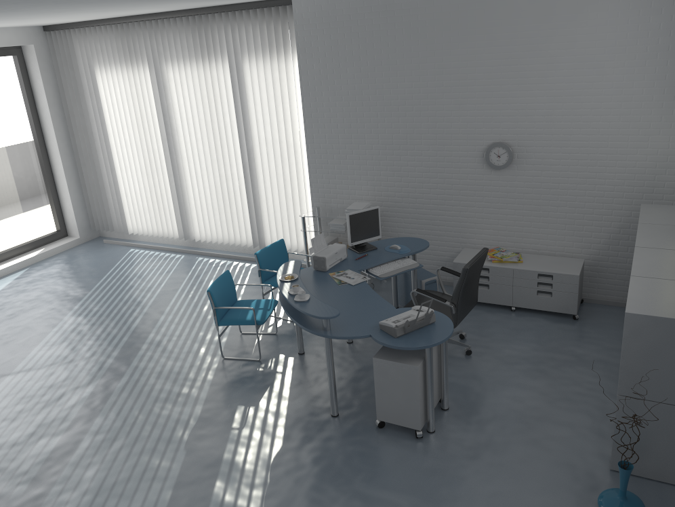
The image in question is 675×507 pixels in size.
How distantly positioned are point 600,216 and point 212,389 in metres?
4.02

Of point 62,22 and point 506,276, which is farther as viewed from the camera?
point 62,22

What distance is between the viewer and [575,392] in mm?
4768

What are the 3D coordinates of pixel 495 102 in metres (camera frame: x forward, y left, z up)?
(5.96, -1.56, 1.50)

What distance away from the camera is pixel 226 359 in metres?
5.69

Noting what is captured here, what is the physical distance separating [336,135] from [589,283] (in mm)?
3163

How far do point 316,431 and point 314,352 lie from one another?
1189 mm

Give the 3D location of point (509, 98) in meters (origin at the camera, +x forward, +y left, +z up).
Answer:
(5.87, -1.69, 1.52)

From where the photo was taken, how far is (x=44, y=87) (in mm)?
8583

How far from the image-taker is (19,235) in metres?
8.82

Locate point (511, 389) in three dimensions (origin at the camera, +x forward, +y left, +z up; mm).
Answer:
(4871, -1406, -1102)

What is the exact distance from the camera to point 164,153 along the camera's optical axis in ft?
27.0

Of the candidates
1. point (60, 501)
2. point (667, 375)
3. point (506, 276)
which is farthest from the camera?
point (506, 276)

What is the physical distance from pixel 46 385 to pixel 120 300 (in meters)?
1.82

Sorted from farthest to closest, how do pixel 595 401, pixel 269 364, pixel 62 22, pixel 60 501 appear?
pixel 62 22 > pixel 269 364 > pixel 595 401 > pixel 60 501

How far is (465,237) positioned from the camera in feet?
21.7

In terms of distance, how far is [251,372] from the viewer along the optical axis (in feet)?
17.8

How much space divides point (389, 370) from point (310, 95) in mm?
3738

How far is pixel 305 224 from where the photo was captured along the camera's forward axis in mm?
7668

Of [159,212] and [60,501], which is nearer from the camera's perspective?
[60,501]

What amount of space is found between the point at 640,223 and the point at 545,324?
138 cm

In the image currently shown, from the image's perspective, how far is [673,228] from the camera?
15.7ft

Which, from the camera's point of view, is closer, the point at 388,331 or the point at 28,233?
the point at 388,331
